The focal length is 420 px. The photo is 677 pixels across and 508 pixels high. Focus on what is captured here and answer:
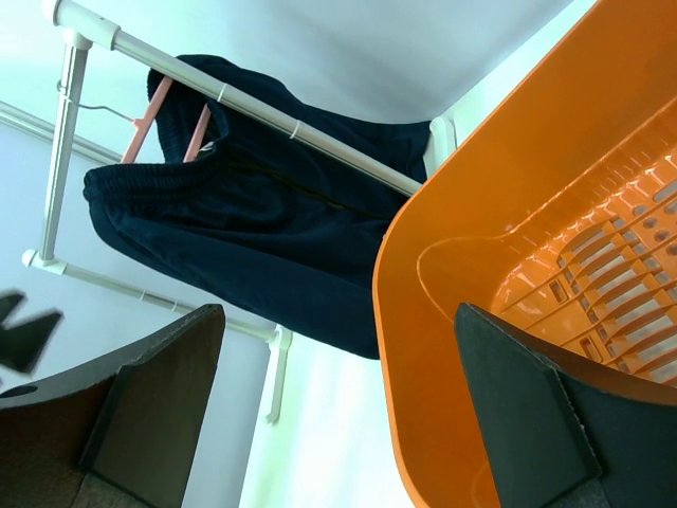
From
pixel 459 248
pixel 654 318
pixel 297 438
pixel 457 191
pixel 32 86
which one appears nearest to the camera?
pixel 654 318

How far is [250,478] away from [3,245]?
2.189ft

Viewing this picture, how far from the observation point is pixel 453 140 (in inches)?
25.06

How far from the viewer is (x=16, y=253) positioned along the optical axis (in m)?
0.803

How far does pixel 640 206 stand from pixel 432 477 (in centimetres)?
27.9

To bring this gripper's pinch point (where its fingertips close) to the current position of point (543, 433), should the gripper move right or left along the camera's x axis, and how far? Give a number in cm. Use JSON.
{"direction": "right", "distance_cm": 4.4}

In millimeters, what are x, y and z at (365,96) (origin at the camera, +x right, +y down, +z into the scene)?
(41, -291, 744)

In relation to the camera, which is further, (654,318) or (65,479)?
(654,318)

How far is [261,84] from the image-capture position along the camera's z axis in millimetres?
587

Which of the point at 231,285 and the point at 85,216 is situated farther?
the point at 85,216

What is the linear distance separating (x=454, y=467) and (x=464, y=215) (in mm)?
215

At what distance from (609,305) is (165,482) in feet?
1.158

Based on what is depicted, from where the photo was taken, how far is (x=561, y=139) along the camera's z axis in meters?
0.335

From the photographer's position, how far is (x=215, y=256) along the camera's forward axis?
426 mm

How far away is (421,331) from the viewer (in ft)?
1.193

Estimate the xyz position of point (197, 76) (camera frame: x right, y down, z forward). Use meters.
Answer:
(-0.156, -0.194, 0.440)

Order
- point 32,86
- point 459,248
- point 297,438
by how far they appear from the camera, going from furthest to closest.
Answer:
1. point 32,86
2. point 297,438
3. point 459,248

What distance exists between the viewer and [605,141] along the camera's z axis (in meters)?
0.336

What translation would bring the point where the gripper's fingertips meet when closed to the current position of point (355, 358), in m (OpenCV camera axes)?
(0.023, 0.140, 0.514)

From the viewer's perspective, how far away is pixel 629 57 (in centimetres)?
29.2

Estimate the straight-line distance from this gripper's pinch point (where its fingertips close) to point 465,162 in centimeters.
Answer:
24.9

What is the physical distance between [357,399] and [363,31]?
1.853 feet

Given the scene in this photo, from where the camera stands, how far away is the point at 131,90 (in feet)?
2.579

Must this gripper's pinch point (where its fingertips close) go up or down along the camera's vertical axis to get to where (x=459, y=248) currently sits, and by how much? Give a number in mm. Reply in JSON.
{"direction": "up", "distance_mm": 30}

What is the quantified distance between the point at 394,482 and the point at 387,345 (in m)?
0.257

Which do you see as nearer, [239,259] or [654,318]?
[654,318]

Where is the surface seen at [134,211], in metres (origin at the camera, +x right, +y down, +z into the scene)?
(-0.211, -0.048, 0.418)
